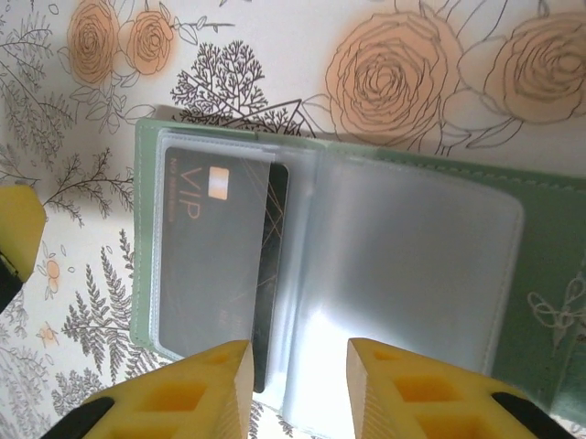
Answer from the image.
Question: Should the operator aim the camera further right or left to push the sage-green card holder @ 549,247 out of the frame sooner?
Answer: Left.

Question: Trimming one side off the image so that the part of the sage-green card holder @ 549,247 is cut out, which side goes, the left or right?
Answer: Right.

